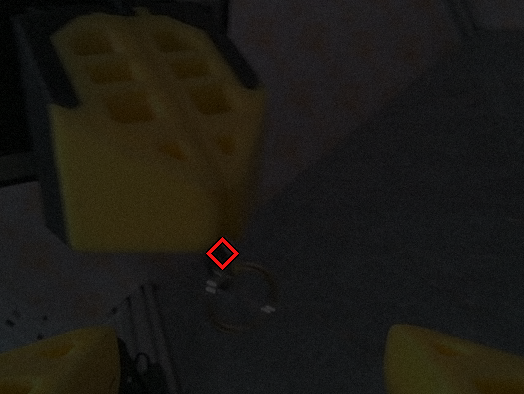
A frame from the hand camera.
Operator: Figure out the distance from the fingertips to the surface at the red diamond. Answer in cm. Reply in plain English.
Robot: The surface at the red diamond lies roughly 1.9 centimetres from the fingertips.
